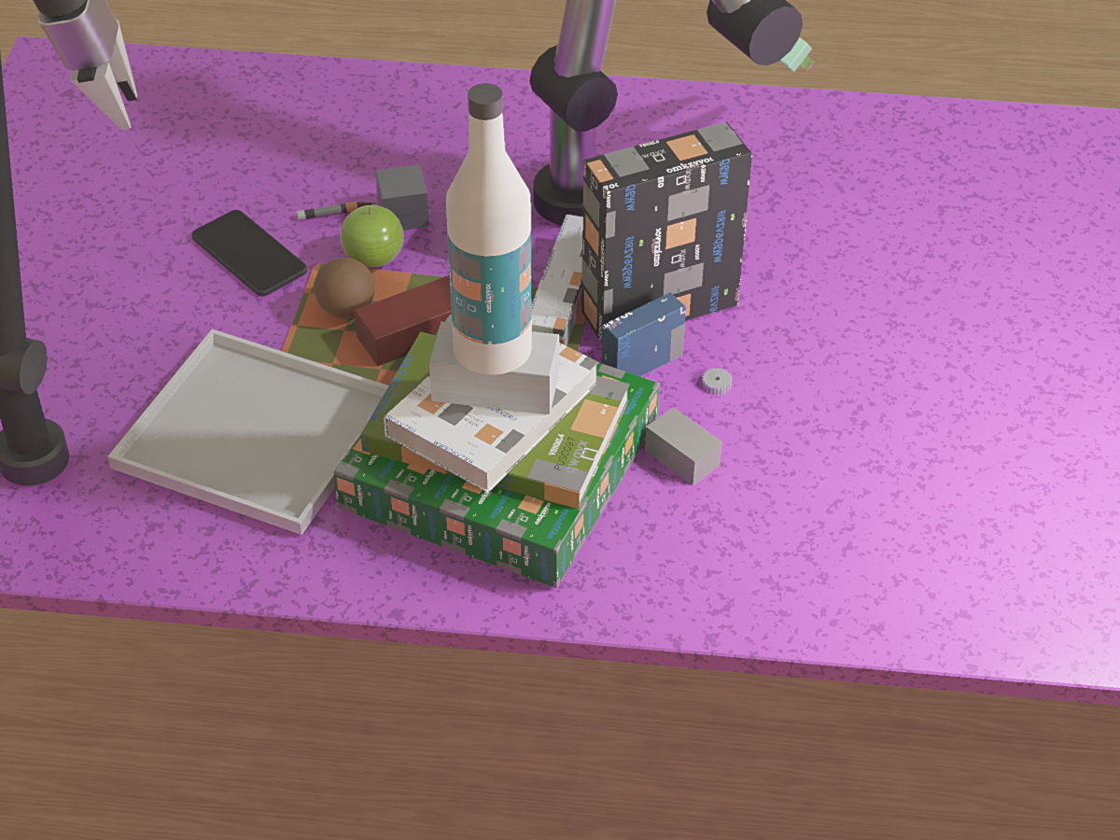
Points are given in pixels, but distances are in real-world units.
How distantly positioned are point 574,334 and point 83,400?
1.744 ft

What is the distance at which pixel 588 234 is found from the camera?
2.051 meters

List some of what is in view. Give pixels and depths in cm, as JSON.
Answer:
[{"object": "box", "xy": [402, 319], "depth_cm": 208.1}, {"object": "ball", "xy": [343, 287], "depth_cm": 209.4}]

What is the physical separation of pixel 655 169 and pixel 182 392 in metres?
0.553

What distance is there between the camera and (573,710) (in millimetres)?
2722

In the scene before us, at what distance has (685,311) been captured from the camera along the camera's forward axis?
2060 mm

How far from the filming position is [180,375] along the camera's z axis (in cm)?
205.7

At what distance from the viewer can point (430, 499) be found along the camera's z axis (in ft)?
6.167

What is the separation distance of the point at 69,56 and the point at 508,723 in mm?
1183

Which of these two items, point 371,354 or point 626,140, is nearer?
point 371,354

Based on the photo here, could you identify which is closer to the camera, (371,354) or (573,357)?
(573,357)

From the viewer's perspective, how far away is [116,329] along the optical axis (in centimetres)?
213.2

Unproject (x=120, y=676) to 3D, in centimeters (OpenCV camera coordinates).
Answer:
(-62.6, 36.5, 276.0)

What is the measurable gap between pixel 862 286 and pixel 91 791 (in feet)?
4.123

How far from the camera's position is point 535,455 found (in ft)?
6.197

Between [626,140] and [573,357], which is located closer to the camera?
[573,357]

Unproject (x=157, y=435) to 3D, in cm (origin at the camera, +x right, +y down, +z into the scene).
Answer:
(-41.9, 1.6, 201.3)

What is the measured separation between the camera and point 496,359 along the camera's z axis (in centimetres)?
183.4
